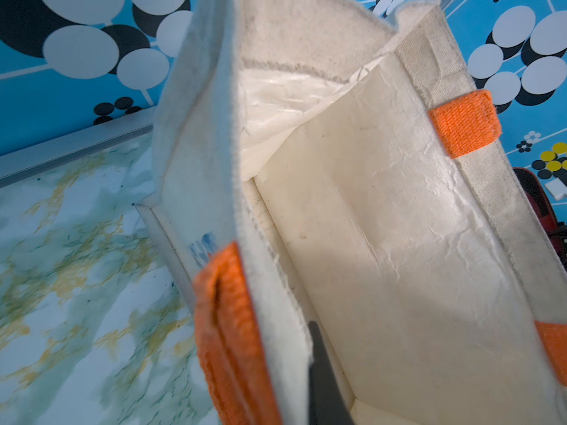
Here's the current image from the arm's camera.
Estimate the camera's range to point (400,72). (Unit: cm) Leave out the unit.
15

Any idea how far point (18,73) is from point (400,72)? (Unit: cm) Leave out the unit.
30

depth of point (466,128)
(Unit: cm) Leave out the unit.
14

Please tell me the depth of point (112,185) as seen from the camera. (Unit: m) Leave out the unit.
0.27

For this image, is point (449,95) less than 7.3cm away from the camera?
no

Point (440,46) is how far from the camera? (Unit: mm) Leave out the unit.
128

